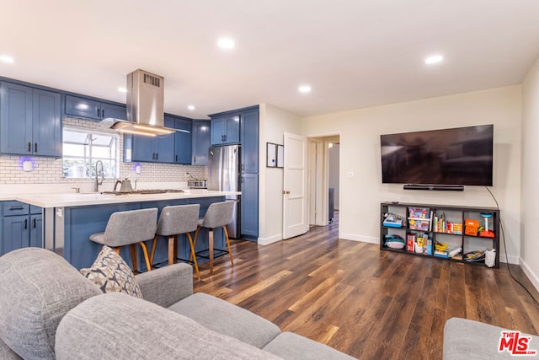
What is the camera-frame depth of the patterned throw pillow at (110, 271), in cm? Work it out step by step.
Edges: (98, 253), (142, 297)
Physical size across the line of sight ≈ 26.2 cm
Size in pixels = √((142 − 98)² + (297 − 253)²) = 62 px
Focal length ≈ 270 px
Depth = focal length × physical size ÷ size in pixels = 270 × 26.2 ÷ 62 = 114.1 cm
